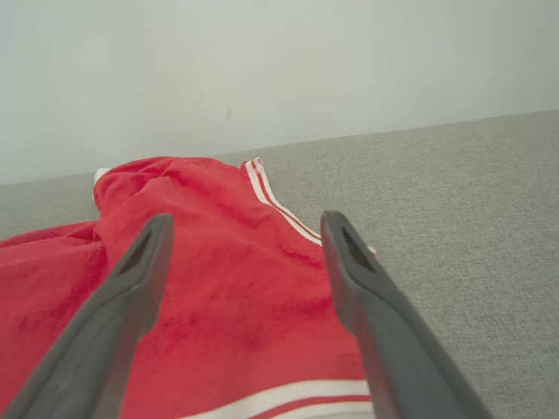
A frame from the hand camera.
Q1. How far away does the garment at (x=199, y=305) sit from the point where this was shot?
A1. 189 millimeters.

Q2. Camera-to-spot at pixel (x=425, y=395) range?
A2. 62 millimeters.

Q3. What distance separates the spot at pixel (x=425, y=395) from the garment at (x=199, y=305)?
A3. 145 millimeters.

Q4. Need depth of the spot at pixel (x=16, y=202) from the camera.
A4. 400 millimeters.

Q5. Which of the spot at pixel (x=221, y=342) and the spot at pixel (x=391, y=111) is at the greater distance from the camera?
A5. The spot at pixel (x=391, y=111).

